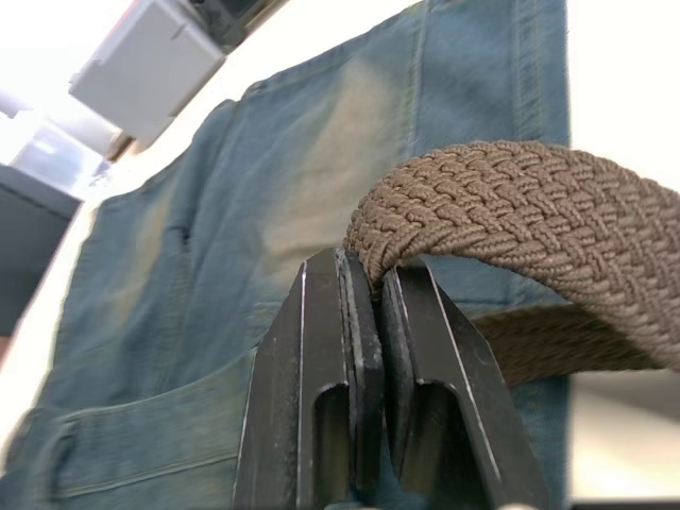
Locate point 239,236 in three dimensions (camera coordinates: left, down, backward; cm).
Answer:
(7.2, -0.7, -30.3)

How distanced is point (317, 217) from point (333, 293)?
199 millimetres

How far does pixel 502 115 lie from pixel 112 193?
0.586 m

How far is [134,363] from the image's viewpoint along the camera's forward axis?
307 mm

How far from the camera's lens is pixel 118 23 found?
544 millimetres

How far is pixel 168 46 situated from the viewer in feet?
1.813

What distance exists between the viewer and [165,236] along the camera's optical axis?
0.376m

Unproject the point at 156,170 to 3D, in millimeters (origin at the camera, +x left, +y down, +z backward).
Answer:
(248, -104, -562)

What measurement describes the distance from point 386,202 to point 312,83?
12.18 inches

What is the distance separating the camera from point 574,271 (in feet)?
0.210

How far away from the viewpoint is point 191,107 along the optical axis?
0.593m

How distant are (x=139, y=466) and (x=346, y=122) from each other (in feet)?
0.832

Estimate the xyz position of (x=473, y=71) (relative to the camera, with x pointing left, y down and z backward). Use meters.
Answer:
(-0.076, -0.098, -0.230)

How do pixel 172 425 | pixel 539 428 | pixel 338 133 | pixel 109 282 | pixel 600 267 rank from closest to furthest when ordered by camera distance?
pixel 600 267 < pixel 539 428 < pixel 172 425 < pixel 338 133 < pixel 109 282

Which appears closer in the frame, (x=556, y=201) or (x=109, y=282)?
(x=556, y=201)

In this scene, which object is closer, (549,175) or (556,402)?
(549,175)

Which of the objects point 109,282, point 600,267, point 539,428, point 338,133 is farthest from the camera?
point 109,282

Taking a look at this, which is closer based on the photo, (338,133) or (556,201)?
(556,201)

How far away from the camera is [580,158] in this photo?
2.84 inches

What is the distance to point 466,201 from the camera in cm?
7.0

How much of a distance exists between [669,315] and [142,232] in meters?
0.465

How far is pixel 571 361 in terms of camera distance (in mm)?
117
